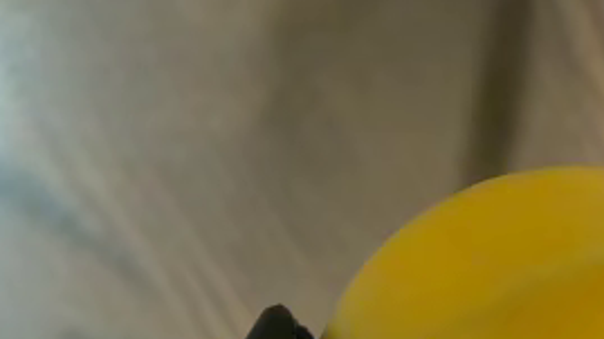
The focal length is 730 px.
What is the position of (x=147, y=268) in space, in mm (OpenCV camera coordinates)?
(-54, 34, 264)

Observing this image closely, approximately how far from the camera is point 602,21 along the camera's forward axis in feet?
0.951

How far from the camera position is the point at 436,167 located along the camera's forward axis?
0.934 ft

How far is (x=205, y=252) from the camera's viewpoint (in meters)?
0.268

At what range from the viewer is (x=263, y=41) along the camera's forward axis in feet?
0.837

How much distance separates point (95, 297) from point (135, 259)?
0.061ft

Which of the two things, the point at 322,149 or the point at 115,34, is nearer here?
the point at 115,34

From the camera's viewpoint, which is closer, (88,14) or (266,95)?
(88,14)

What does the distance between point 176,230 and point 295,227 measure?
0.043 m

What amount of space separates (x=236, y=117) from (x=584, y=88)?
14.5 cm

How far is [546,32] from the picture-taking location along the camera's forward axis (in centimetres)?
28.4

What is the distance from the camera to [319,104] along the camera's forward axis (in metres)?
0.266

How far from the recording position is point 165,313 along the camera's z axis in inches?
10.59

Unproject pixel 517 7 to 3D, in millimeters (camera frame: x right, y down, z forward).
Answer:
(84, -63, 278)

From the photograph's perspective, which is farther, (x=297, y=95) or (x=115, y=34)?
(x=297, y=95)

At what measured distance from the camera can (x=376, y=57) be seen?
10.53 inches

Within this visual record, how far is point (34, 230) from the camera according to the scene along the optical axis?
250mm

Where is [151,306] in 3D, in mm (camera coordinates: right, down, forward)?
(-53, 48, 267)

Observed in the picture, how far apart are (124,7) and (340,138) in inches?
3.53

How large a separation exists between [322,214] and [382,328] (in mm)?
193
